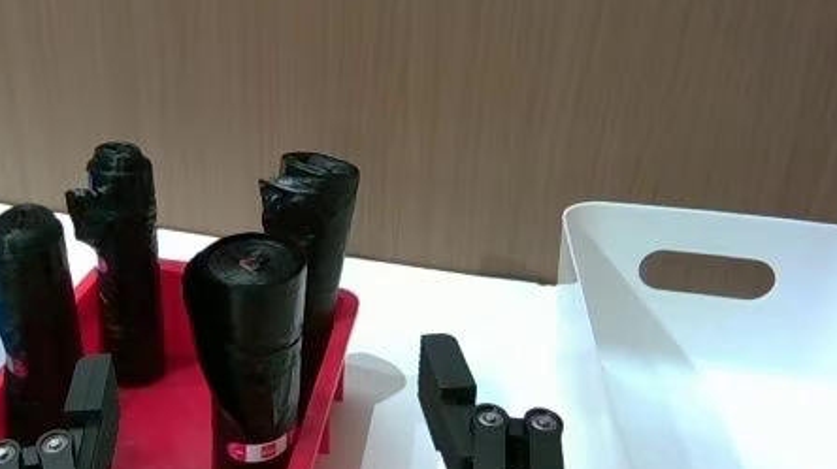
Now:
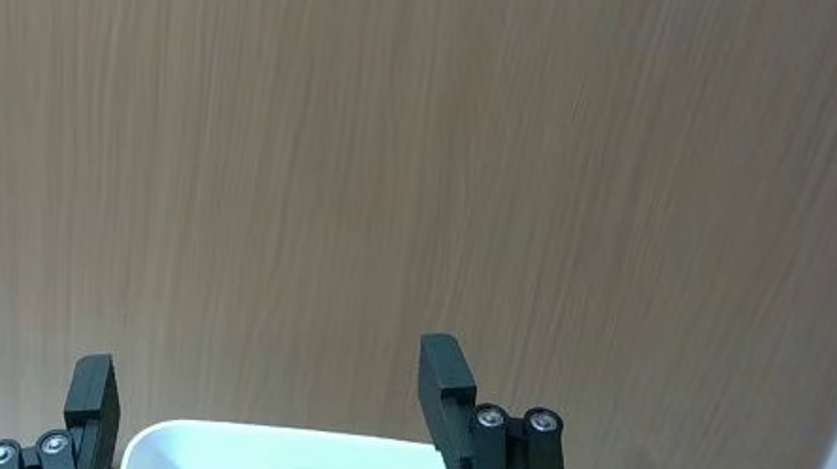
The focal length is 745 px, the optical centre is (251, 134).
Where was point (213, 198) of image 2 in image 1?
[612, 36]
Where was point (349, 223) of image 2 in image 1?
[740, 52]
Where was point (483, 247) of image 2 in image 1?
out of view
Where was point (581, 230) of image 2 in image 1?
out of view
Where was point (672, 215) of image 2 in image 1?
out of view
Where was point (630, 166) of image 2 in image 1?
out of view
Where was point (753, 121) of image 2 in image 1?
out of view
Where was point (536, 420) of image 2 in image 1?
on the gripper
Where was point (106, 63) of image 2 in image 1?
out of view
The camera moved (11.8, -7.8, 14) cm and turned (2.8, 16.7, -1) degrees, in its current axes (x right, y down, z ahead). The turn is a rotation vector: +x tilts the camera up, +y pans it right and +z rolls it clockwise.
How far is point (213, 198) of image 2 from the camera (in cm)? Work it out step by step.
Same point in image 1: (612, 36)
Lens distortion: small
Without the rotation = (612, 36) rotated by (-2.8, -16.7, 1) degrees = (371, 84)
Shift in x = 371 − 213 = 158 px
Pixels from centre = 371 − 251 = 120 px
Depth = (focal length × move right − pixels from centre × move ahead) ÷ shift = (745 × 11.8 − 120 × 14) ÷ 158 = (8791 − 1680) ÷ 158 = 7111 ÷ 158 = 45.0 cm
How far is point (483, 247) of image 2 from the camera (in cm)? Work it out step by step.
Same point in image 1: out of view, so can't triangulate
Estimated depth ≈ 44.3 cm
